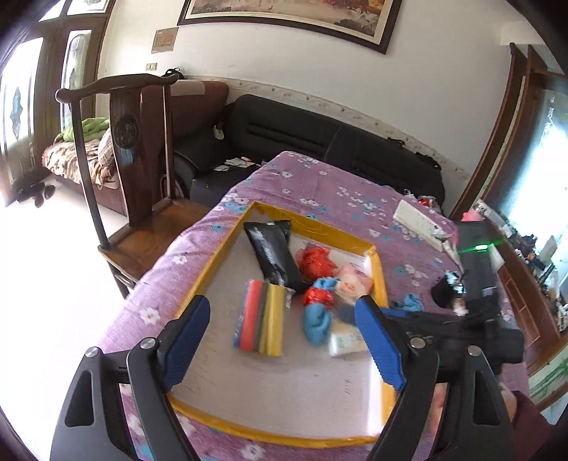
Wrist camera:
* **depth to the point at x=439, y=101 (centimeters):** 118.5
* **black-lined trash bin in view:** Nope
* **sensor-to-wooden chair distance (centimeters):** 57.5
